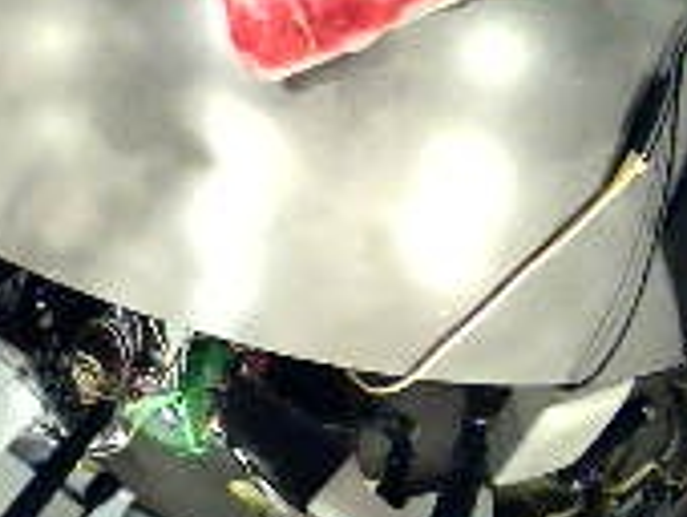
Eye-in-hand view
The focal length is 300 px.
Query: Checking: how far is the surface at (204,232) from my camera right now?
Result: That's 19.2 cm.
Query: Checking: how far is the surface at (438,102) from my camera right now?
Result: That's 15.6 cm.
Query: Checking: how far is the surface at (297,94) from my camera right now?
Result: That's 14.9 cm.
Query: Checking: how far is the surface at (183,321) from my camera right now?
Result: That's 23.6 cm.
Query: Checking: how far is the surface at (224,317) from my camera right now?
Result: That's 23.1 cm.
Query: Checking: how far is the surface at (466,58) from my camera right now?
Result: That's 14.4 cm.
